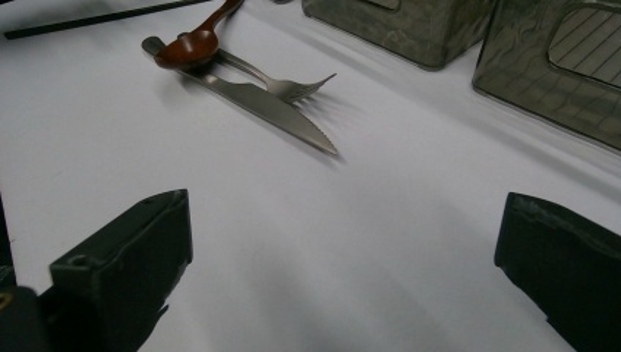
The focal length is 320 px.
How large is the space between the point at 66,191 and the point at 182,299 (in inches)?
4.45

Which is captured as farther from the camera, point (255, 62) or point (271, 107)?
point (255, 62)

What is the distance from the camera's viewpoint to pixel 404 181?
0.162 m

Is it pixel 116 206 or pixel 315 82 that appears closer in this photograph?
pixel 116 206

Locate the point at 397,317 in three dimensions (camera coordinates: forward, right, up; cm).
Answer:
(12.3, 3.4, -5.5)

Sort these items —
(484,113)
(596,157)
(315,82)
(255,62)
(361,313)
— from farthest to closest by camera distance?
(255,62), (315,82), (484,113), (596,157), (361,313)

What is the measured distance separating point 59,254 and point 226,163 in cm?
9.6

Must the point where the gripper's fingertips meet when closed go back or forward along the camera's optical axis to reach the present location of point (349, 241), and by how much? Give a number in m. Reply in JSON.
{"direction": "forward", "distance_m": 0.033}

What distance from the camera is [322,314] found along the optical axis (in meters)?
0.127

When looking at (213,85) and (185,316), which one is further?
(213,85)

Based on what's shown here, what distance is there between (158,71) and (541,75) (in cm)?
26.6

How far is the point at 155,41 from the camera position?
282 millimetres

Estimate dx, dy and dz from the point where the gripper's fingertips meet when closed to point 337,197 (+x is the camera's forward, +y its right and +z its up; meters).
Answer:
(0.049, 0.005, -0.004)

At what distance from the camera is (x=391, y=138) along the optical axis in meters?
0.181

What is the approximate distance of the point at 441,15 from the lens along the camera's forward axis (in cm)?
19.2

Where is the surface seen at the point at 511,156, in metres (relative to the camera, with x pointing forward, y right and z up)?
(0.162, 0.103, 0.010)

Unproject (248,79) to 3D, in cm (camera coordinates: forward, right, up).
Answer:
(23.6, -4.6, 7.1)

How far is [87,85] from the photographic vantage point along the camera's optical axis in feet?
0.859

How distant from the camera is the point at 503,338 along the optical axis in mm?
113

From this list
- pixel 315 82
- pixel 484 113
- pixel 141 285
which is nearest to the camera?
pixel 141 285

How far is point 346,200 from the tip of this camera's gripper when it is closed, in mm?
48

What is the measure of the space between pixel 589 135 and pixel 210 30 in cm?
27.0

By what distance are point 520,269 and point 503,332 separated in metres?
0.050

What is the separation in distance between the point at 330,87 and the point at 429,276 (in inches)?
5.44

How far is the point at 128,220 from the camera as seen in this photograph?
0.215ft

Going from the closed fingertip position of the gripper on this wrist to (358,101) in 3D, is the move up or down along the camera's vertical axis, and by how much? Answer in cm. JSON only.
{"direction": "up", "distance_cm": 5.4}

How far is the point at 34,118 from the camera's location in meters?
0.244
